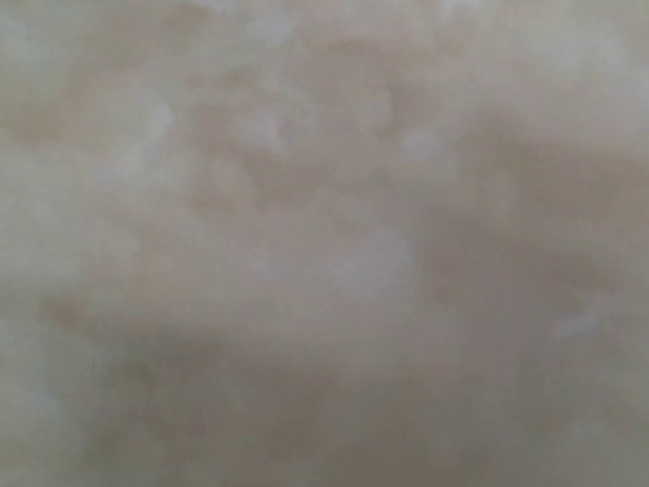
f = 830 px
### What's the distance from my viewpoint to the point at [511, 147]?
1) 9.9cm 2) 21.2cm 3) 4.6cm
2)

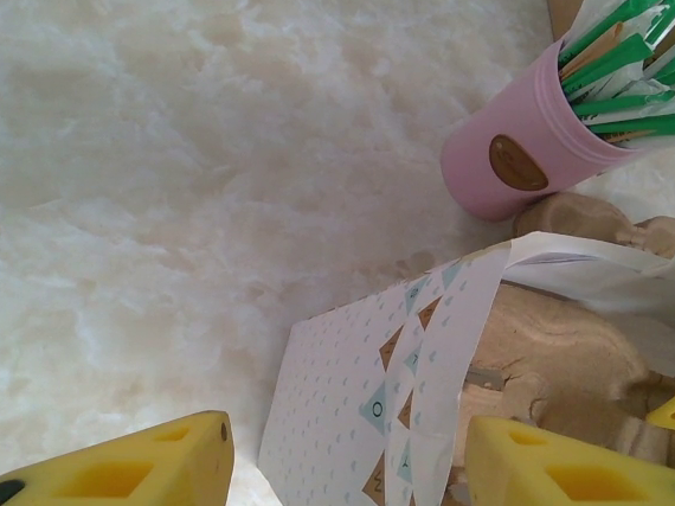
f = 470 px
### What's the distance from my viewpoint to the point at [346, 181]?
1) 42.3cm 2) 73.2cm 3) 24.5cm
1)

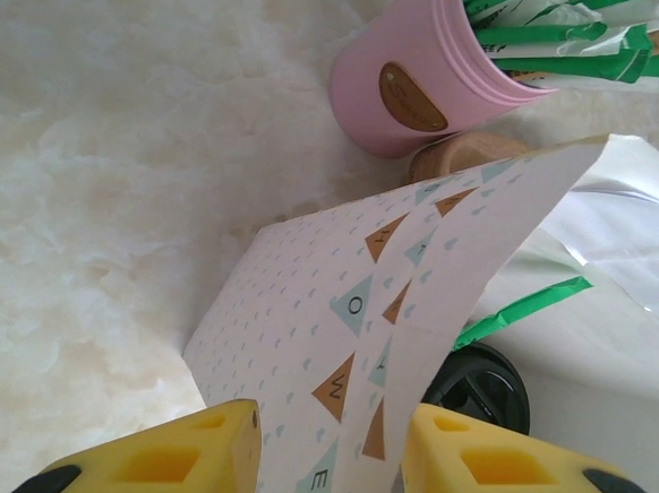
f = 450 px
### What's the distance from my viewpoint to the point at [616, 147]?
1) 5.1cm 2) 31.2cm 3) 9.3cm 4) 17.0cm
3)

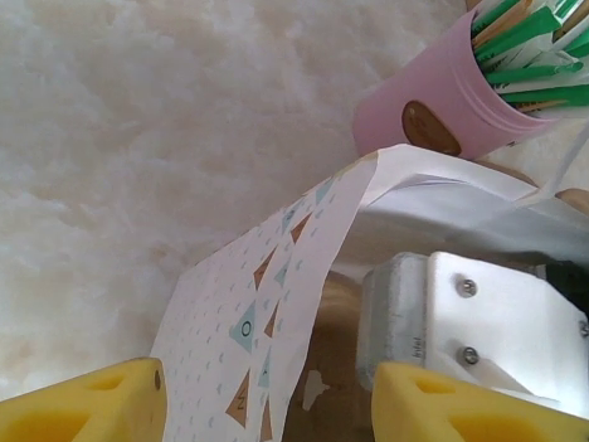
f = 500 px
### What's the distance from my viewpoint to the point at [233, 135]?
1) 42.5cm 2) 21.3cm 3) 84.6cm
1)

